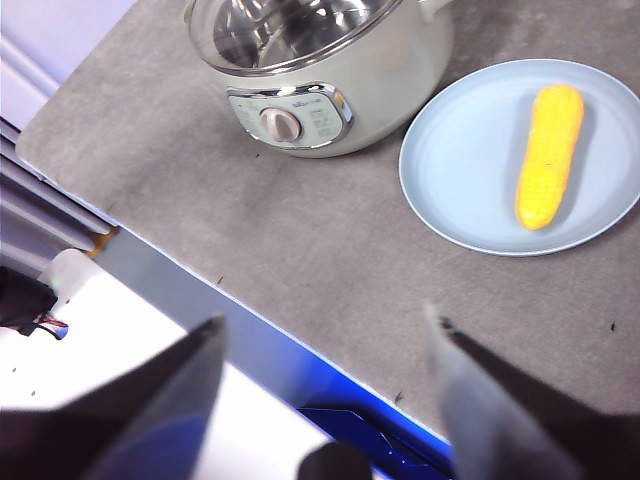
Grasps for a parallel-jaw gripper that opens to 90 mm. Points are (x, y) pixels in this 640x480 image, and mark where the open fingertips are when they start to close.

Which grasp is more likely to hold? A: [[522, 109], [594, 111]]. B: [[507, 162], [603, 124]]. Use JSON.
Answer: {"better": "B", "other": "off_balance"}

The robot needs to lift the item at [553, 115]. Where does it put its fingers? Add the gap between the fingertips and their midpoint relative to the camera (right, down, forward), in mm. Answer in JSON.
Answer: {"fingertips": [[511, 164], [586, 168]], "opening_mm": 57, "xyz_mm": [183, -60, 378]}

